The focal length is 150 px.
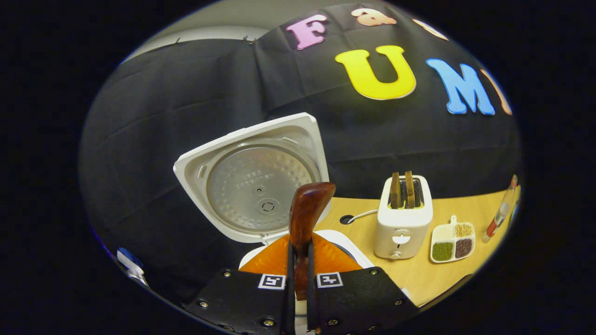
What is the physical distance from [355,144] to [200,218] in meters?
0.909

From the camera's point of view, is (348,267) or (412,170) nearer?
(348,267)

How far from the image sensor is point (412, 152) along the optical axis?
20.54 inches

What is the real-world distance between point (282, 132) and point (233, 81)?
0.930 meters

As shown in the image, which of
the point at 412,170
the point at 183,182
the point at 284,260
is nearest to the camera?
the point at 284,260

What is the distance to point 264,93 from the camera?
0.881 m

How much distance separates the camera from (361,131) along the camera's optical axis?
63.5 cm

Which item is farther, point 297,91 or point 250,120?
point 250,120

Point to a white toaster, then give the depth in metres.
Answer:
[402, 225], 0.219 metres

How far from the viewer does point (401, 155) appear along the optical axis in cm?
56.3

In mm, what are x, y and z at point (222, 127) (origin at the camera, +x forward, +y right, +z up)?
(764, -442, 273)

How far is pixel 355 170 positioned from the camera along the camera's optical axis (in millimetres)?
726

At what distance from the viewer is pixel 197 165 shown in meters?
0.248

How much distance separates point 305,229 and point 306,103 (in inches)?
30.63

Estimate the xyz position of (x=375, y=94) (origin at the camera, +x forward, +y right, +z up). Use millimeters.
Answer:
(519, 334, 369)

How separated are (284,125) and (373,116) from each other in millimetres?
538

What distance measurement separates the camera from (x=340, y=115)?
2.169 feet

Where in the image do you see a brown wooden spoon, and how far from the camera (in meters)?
[305, 214], 0.096 meters

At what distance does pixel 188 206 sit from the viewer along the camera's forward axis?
60.0cm
